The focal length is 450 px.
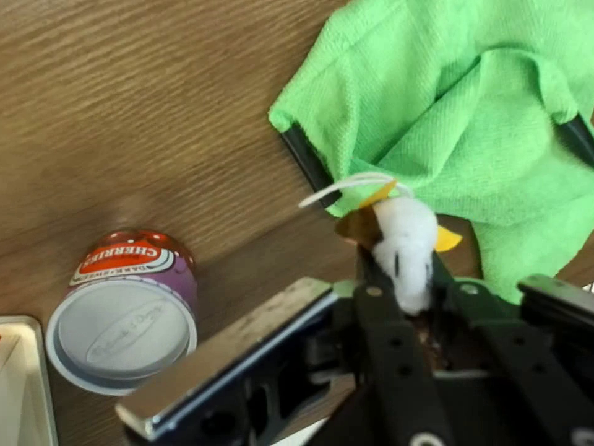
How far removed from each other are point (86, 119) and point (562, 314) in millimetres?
223

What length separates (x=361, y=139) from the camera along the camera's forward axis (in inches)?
10.19

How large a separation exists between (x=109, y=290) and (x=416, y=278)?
0.149 meters

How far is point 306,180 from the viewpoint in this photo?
271 mm

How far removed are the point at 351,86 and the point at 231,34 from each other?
65mm

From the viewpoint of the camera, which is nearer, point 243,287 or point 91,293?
point 91,293

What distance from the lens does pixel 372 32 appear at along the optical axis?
230 millimetres

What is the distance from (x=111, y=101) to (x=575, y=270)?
34.9 cm

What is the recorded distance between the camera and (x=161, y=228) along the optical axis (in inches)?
10.46

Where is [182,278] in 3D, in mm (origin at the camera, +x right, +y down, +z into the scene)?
(-60, 29, 243)

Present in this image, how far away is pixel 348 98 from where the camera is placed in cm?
23.3

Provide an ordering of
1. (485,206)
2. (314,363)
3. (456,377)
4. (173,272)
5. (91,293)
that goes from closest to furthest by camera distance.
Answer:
(456,377) → (314,363) → (91,293) → (173,272) → (485,206)

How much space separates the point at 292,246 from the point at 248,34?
0.125 metres

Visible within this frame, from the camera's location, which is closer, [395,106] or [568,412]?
[568,412]

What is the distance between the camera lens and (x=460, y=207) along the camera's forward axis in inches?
10.68

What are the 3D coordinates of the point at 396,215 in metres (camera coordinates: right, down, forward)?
(0.034, -0.002, 0.150)

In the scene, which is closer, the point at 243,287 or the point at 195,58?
the point at 195,58

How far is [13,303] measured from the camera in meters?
0.267

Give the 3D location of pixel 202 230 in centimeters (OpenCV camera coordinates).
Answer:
(-5.5, 0.5, 27.1)

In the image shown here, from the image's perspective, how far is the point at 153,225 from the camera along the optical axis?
26.4 cm

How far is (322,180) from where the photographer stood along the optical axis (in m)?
0.257

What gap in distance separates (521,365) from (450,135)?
0.171 m

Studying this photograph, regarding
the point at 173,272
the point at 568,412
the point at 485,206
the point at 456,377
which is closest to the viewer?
the point at 568,412
